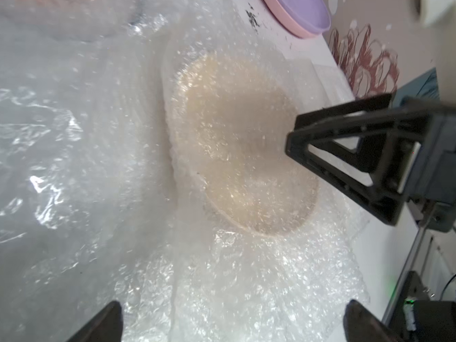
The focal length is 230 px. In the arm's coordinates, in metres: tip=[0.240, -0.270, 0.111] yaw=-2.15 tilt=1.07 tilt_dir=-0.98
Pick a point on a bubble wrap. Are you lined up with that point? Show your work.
Bubble wrap: at (40, 183)
Going straight down, the gripper lands at: (154, 308)
Offset right in the image ≈ -0.087 m
Offset up in the image ≈ 0.069 m
Image right, in the arm's axes = (cos(yaw), sin(yaw)) = (cos(-2.15), sin(-2.15)) = (-0.547, -0.837)
Image up, in the arm's axes = (-sin(yaw), cos(yaw)) = (0.837, -0.547)
Move = offset right × image right + offset up × image up = -0.087 × (-0.547, -0.837) + 0.069 × (0.837, -0.547) = (0.105, 0.035) m
New position = tip + move = (0.240, -0.270) + (0.105, 0.035) = (0.345, -0.235) m
Length of the move = √(0.105² + 0.035²) = 0.111 m
Lined up (within 0.02 m)? 0.111 ≥ 0.02, so no
